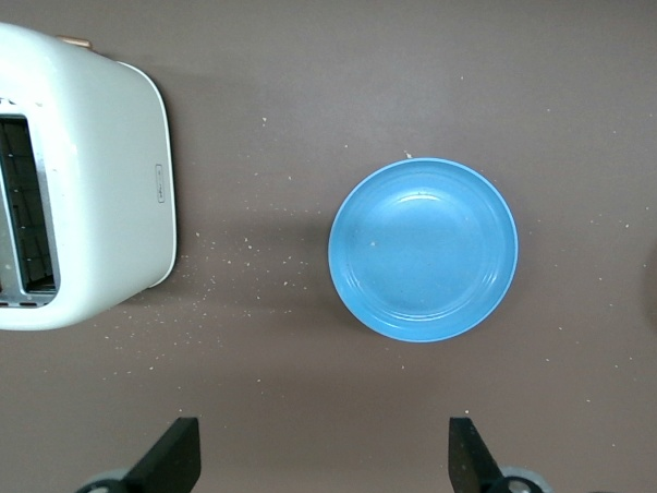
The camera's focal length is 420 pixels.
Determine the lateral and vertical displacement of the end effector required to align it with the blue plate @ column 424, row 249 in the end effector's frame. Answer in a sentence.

It's 88 mm right and 55 mm up.

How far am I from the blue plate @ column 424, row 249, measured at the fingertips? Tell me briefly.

Looks like 321 mm.

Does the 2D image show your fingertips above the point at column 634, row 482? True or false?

True.

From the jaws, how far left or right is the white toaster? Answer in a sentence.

I'd say 180 mm left.

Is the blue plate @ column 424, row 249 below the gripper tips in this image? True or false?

False.

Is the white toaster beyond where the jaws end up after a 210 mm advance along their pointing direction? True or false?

false

